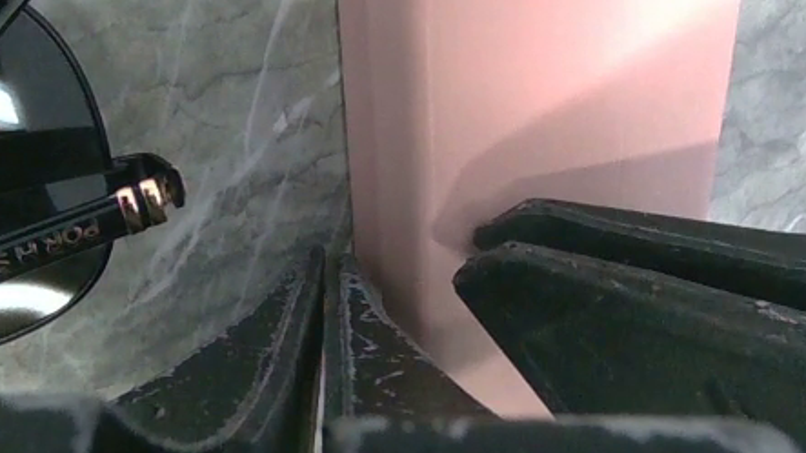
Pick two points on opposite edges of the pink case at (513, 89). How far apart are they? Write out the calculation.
Actual size: about 6.9 cm
Opposite edges: (344, 89), (725, 89)
Size in pixels = 725 - 344 = 381 px
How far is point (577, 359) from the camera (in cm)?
11.2
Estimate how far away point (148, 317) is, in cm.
13.9
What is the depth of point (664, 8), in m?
0.127
